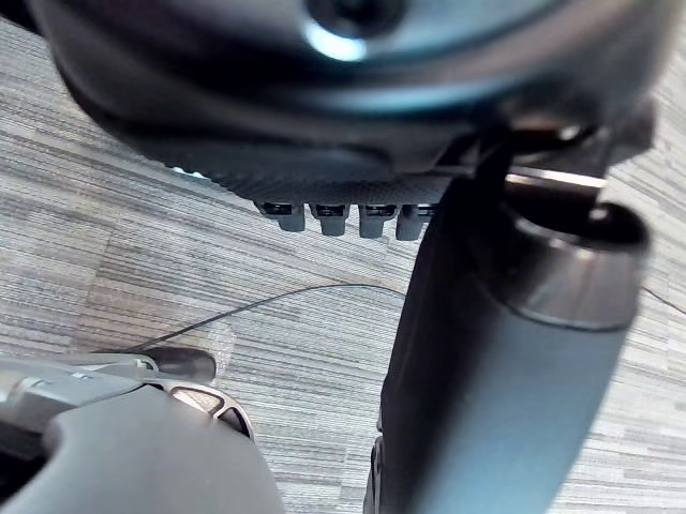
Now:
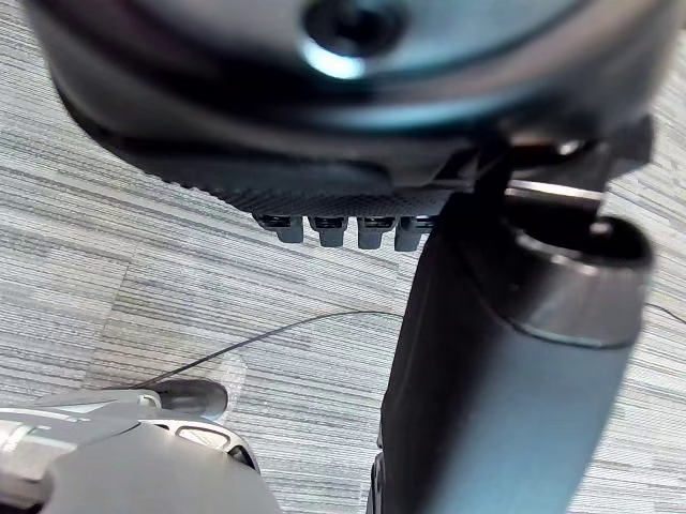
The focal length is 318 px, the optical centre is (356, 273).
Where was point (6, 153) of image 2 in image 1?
out of view
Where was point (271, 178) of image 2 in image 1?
on the gripper
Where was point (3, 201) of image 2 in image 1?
out of view
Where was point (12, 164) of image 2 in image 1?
out of view
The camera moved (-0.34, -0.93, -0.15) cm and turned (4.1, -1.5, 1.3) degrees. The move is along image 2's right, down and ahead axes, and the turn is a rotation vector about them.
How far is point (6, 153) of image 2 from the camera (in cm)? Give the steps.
In image 1: out of view, so can't triangulate
Estimated depth ≈ 47.2 cm
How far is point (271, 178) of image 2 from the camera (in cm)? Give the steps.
In image 1: it moves with the camera, so can't triangulate
Estimated depth ≈ 6.1 cm
